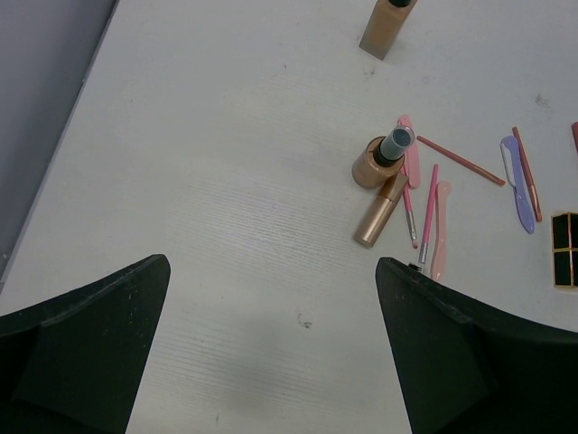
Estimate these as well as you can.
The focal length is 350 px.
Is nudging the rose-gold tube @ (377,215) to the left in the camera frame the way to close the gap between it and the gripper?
yes
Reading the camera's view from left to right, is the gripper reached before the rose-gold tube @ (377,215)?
yes
